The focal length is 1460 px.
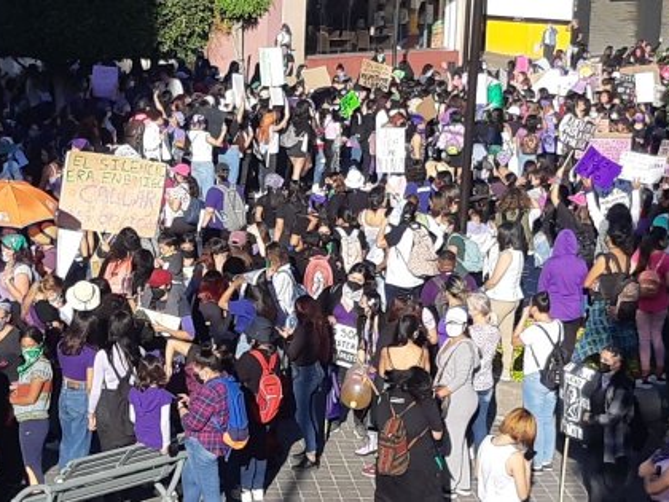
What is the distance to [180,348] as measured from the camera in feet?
35.8

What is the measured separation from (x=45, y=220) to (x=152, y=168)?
1.10m

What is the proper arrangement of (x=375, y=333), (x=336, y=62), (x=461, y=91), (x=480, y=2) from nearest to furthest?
(x=375, y=333)
(x=480, y=2)
(x=461, y=91)
(x=336, y=62)

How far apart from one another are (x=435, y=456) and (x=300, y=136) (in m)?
11.9

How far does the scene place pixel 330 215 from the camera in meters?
15.4

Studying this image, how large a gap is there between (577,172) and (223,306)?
22.4 feet

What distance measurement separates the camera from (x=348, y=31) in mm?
38783

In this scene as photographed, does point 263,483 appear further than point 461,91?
No

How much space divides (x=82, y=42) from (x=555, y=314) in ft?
50.6

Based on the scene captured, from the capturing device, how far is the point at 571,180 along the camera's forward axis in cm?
1833

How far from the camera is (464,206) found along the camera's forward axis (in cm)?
1372

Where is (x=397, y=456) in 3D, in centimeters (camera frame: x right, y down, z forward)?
(39, 127, 904)

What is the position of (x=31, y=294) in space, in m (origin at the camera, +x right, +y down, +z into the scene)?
(-2.32, 0.33, 11.16)

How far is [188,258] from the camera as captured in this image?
12.1 metres

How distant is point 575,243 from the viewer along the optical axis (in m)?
12.9

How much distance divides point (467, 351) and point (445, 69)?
2525 centimetres

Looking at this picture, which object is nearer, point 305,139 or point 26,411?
point 26,411

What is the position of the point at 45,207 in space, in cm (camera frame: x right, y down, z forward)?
(-261, -39, 1318)

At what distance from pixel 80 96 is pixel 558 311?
48.0 ft

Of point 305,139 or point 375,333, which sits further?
point 305,139

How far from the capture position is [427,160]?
2022 centimetres

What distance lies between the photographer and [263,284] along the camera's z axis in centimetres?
1126

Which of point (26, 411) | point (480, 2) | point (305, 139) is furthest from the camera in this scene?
point (305, 139)
